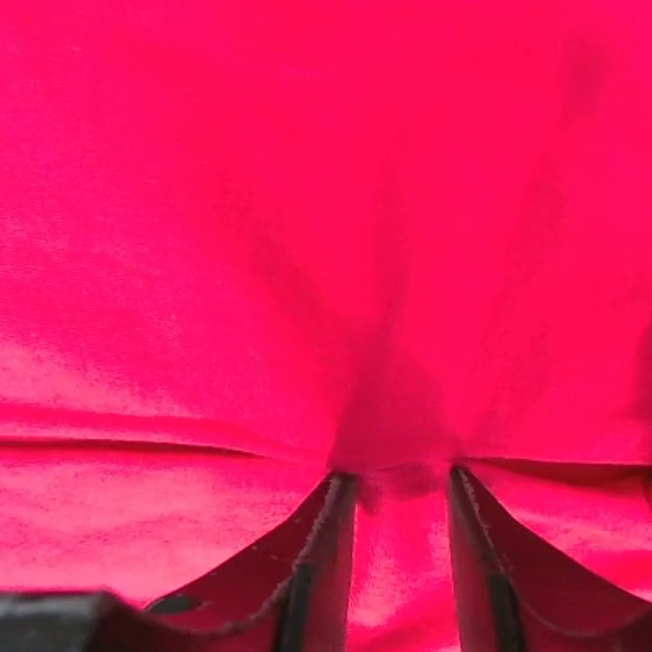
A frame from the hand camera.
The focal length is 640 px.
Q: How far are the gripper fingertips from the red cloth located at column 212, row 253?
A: 0.066 m
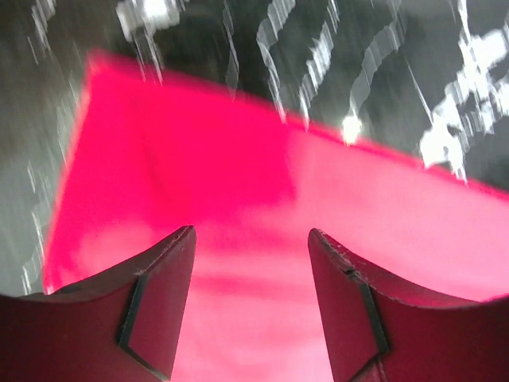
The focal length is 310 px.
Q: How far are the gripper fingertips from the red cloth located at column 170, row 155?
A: 0.053 m
